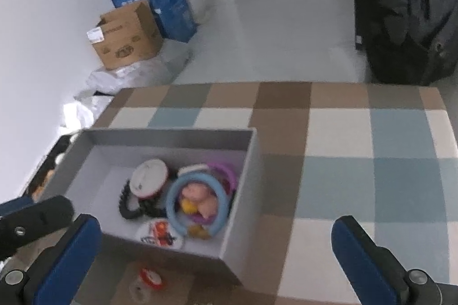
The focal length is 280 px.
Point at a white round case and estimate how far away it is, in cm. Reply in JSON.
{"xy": [151, 178], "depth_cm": 24.2}
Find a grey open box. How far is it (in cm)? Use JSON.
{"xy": [241, 228], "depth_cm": 16.7}
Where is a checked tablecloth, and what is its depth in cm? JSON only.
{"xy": [336, 184], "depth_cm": 21.1}
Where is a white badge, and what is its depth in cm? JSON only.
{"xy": [161, 234], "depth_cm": 21.7}
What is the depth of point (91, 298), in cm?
19.5
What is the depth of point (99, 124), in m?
0.369
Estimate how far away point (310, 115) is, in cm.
27.3
